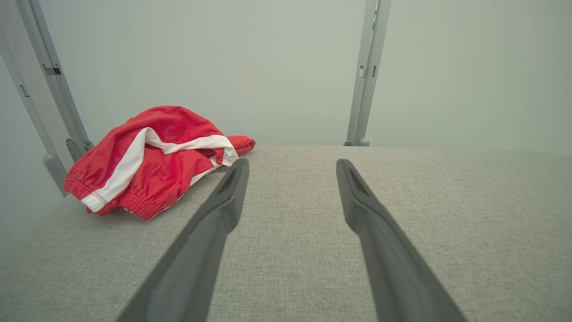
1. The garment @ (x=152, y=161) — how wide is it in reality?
5.1 inches
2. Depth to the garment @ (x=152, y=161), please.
11.6 inches
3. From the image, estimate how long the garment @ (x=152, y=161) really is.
7.8 inches
